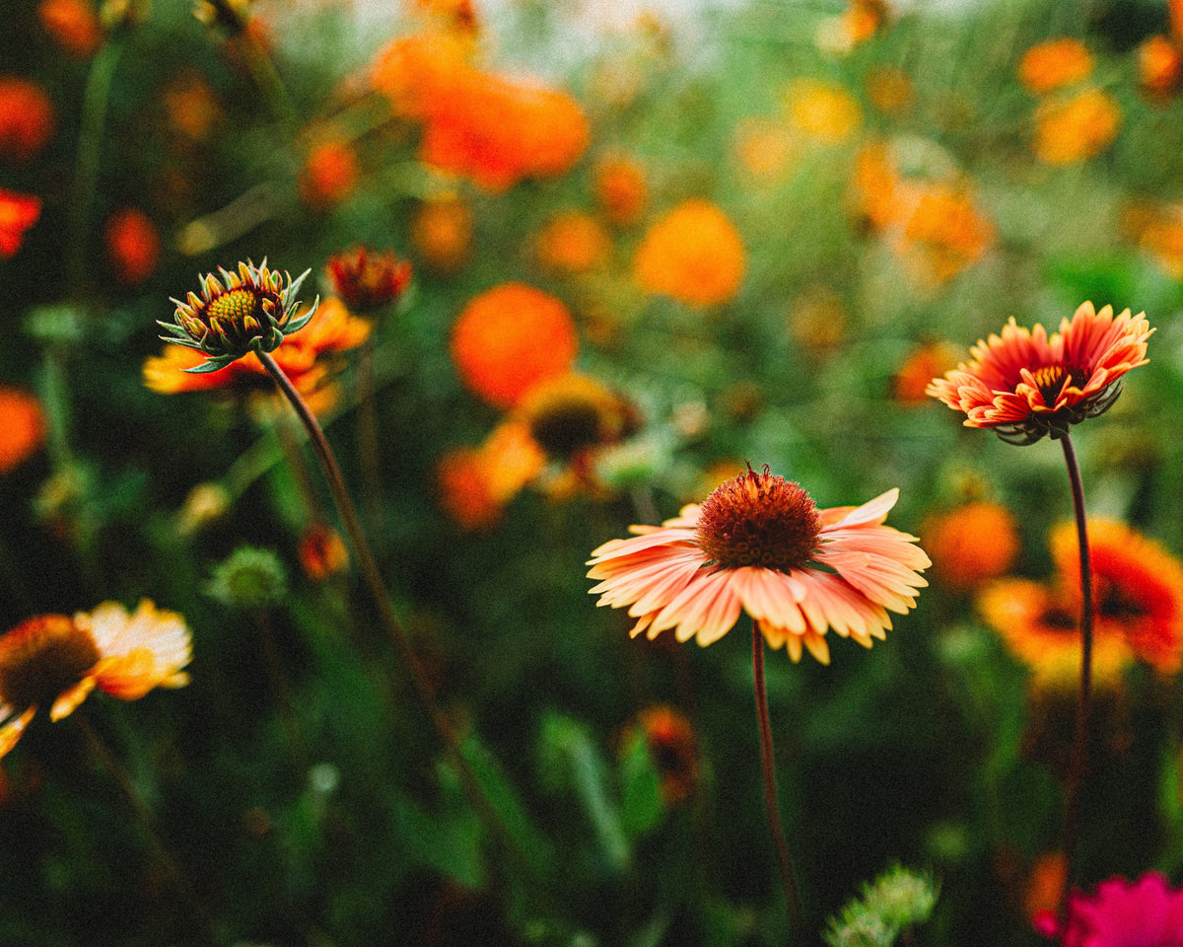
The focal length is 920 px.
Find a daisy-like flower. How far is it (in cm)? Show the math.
Position in the image: (765, 568)
Edge pixels: (588, 573), (929, 563)
Span in the image = √((929 − 588)² + (573 − 563)²) = 341 px
Physical span ≈ 6.2 cm
Depth = focal length × physical span / span in the image = 920 × 6.2 / 341 = 16.7 cm
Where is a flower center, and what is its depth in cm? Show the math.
Position in the image: (759, 523)
Edge pixels: (698, 521), (820, 525)
Span in the image = √((820 − 698)² + (525 − 521)²) = 122 px
Physical span ≈ 2.3 cm
Depth = focal length × physical span / span in the image = 920 × 2.3 / 122 = 17.3 cm
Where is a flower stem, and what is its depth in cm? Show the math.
Position in the image: (385, 604)
Edge pixels: (265, 351), (524, 863)
Span in the image = √((524 − 265)² + (863 − 351)²) = 574 px
Physical span ≈ 12.2 cm
Depth = focal length × physical span / span in the image = 920 × 12.2 / 574 = 19.6 cm
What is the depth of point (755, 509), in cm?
17.6
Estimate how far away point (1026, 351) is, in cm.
17.9
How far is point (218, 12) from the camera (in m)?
0.252
